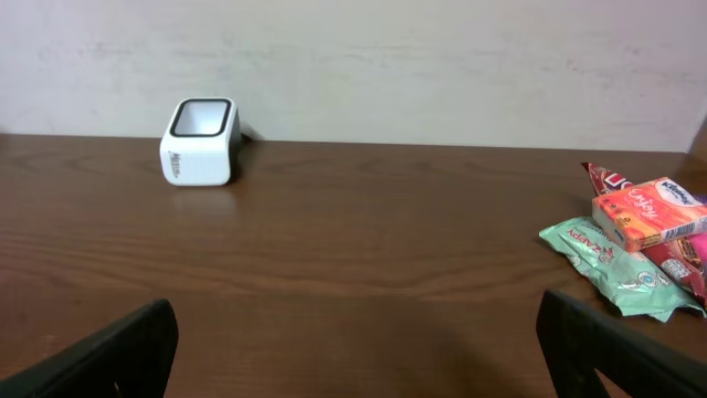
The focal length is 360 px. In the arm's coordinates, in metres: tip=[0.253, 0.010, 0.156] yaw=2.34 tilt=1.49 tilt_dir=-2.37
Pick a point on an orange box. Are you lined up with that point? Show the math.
Orange box: pixel (646, 215)
Where the gripper would land, going straight down: below the picture
Offset right in the picture ≈ 0.265 m
Offset up in the picture ≈ 0.208 m
Picture right, in the arm's axes = (cos(yaw), sin(yaw)) = (cos(2.34), sin(2.34)) = (-0.696, 0.718)
Picture up, in the arm's axes = (-sin(yaw), cos(yaw)) = (-0.718, -0.696)
Move = offset right × picture right + offset up × picture up = 0.265 × (-0.696, 0.718) + 0.208 × (-0.718, -0.696) = (-0.334, 0.046) m
Target = tip + move = (0.253, 0.010) + (-0.334, 0.046) = (-0.081, 0.056) m
Distance to move = √((-0.334)² + 0.046²) = 0.337 m
Lined up (within 0.02 m)? 0.337 ≥ 0.02, so no
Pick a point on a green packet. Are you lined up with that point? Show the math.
Green packet: pixel (622, 272)
Where the gripper would land, going straight down: below the picture
Offset right in the picture ≈ 0.240 m
Offset up in the picture ≈ 0.179 m
Picture right, in the arm's axes = (cos(yaw), sin(yaw)) = (cos(2.34), sin(2.34)) = (-0.696, 0.718)
Picture up, in the arm's axes = (-sin(yaw), cos(yaw)) = (-0.718, -0.696)
Move = offset right × picture right + offset up × picture up = 0.240 × (-0.696, 0.718) + 0.179 × (-0.718, -0.696) = (-0.296, 0.048) m
Target = tip + move = (0.253, 0.010) + (-0.296, 0.048) = (-0.043, 0.058) m
Distance to move = √((-0.296)² + 0.048²) = 0.300 m
Lined up (within 0.02 m)? 0.300 ≥ 0.02, so no
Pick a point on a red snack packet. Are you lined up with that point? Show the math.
Red snack packet: pixel (671, 254)
Where the gripper would land, going straight down: below the picture
Offset right in the picture ≈ 0.278 m
Offset up in the picture ≈ 0.182 m
Picture right, in the arm's axes = (cos(yaw), sin(yaw)) = (cos(2.34), sin(2.34)) = (-0.696, 0.718)
Picture up, in the arm's axes = (-sin(yaw), cos(yaw)) = (-0.718, -0.696)
Move = offset right × picture right + offset up × picture up = 0.278 × (-0.696, 0.718) + 0.182 × (-0.718, -0.696) = (-0.324, 0.073) m
Target = tip + move = (0.253, 0.010) + (-0.324, 0.073) = (-0.071, 0.083) m
Distance to move = √((-0.324)² + 0.073²) = 0.332 m
Lined up (within 0.02 m)? 0.332 ≥ 0.02, so no
